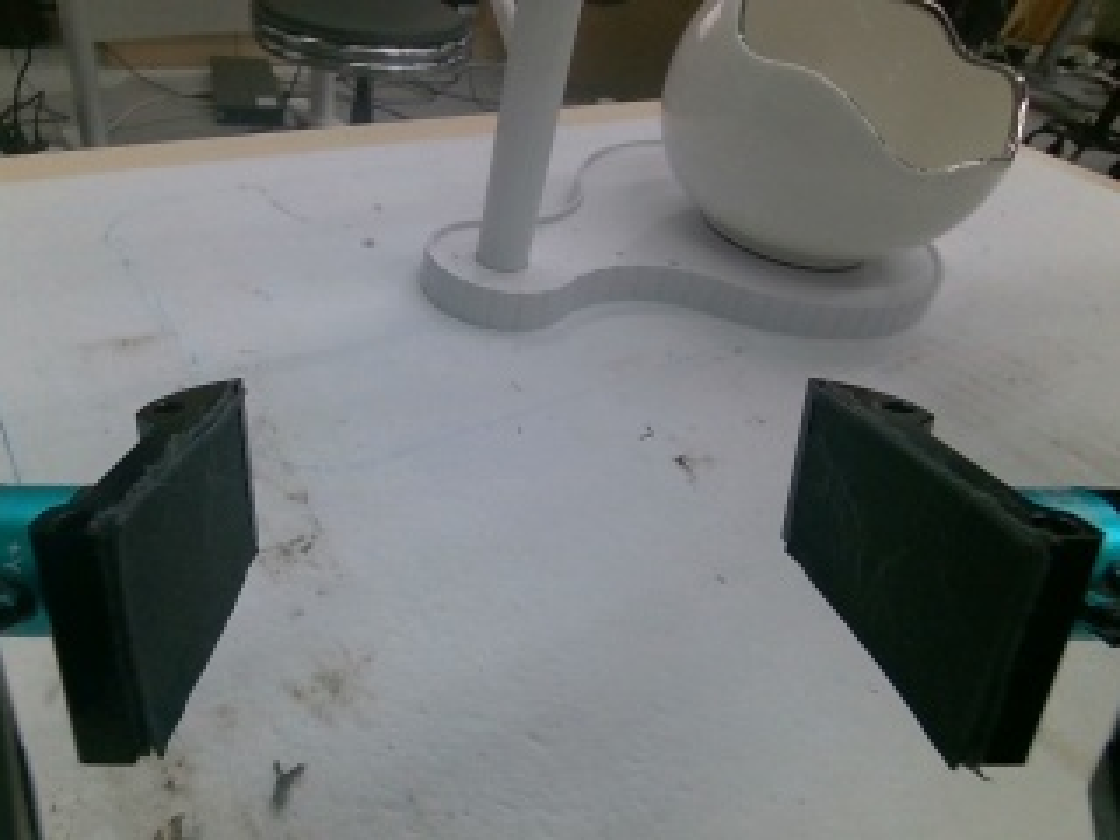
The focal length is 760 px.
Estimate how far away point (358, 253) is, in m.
0.304
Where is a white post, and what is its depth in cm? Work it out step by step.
Location: (540, 103)
Opposite edges: (497, 127), (552, 138)
Size in pixels = √((552 − 497)² + (138 − 127)²) = 56 px
Real size ≈ 1.9 cm
Distance = focal length × real size / size in pixels = 760 × 1.9 / 56 = 25.8 cm
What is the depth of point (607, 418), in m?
0.245
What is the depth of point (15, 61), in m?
2.107
